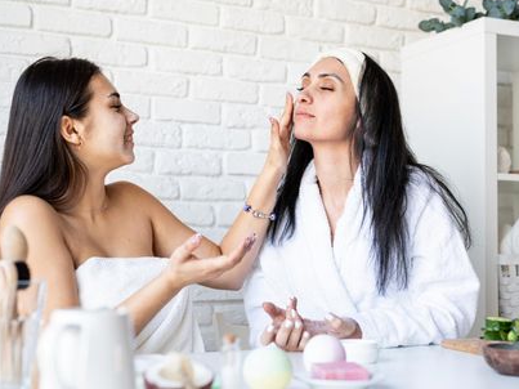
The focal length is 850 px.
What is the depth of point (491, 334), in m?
1.875
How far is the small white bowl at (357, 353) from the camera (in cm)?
163.6
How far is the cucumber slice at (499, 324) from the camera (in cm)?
187.8
